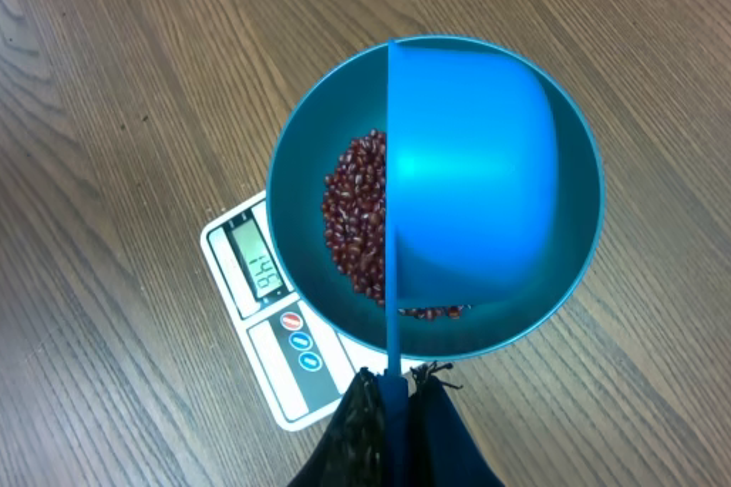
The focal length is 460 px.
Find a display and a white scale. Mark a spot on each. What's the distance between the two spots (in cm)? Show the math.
Display: pixel (263, 275), depth ≈ 31.4 cm
White scale: pixel (305, 358), depth ≈ 29.8 cm
Gap across the image ≈ 6.1 cm
Depth gap = 31.4 - 29.8 = 1.6 cm
Straight-line distance = sqrt(gap across the image^2 + depth gap^2) = sqrt(6.1^2 + 1.6^2) = 6.3 cm
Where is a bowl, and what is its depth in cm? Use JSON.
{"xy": [339, 110], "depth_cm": 26.7}
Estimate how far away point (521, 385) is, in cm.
30.3
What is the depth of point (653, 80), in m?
0.345
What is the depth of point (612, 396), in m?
0.298
